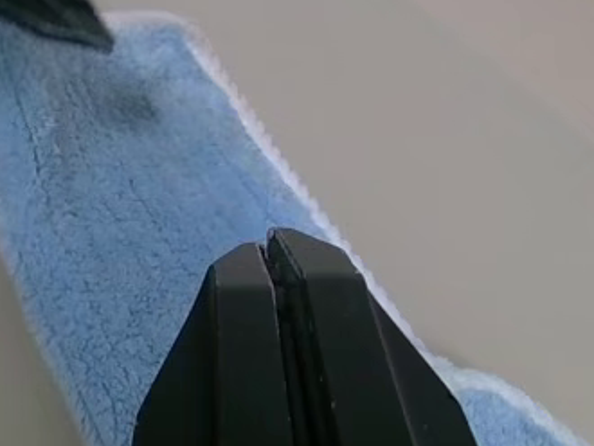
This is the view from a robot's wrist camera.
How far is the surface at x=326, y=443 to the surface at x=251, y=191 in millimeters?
162 mm
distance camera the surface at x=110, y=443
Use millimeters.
156 mm
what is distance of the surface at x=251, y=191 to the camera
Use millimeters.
220 mm
